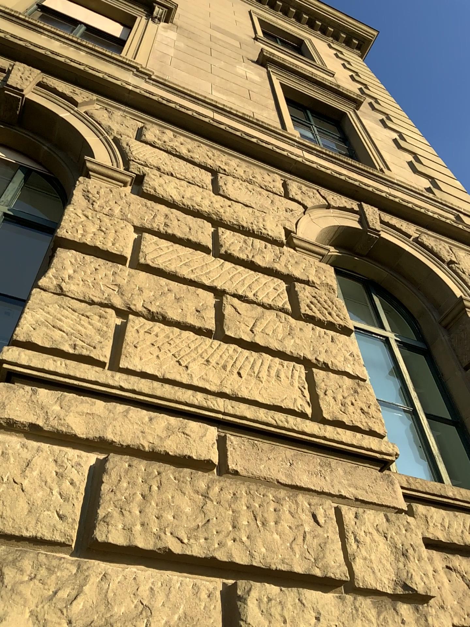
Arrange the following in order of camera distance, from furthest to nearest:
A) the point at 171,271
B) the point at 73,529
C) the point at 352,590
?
the point at 171,271 → the point at 352,590 → the point at 73,529

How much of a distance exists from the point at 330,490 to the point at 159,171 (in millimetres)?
3271

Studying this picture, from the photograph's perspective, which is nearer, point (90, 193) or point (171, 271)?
point (171, 271)

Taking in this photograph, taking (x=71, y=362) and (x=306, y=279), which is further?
(x=306, y=279)

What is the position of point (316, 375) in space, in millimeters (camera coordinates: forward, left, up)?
(3619, -567, -466)

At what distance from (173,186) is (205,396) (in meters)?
2.42

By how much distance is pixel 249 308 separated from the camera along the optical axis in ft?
12.7

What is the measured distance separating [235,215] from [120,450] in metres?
2.88

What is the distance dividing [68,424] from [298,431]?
1360mm

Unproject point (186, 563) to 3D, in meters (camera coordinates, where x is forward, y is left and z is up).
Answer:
(2.30, 0.21, -1.13)

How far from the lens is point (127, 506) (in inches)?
91.0

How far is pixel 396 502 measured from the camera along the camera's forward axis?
309 cm

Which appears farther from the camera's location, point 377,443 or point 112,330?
point 377,443

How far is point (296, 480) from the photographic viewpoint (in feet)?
9.57

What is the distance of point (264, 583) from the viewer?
2.38 m

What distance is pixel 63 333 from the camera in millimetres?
2955

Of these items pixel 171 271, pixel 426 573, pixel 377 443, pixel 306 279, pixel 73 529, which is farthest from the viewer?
pixel 306 279

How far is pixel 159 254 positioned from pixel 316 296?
54.4 inches

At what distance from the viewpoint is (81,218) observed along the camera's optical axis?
380 cm

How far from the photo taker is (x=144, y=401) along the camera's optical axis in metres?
2.85

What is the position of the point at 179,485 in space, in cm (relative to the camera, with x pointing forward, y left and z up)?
(251, 27, -85)

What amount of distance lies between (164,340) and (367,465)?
149 cm

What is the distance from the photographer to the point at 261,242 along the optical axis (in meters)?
4.77
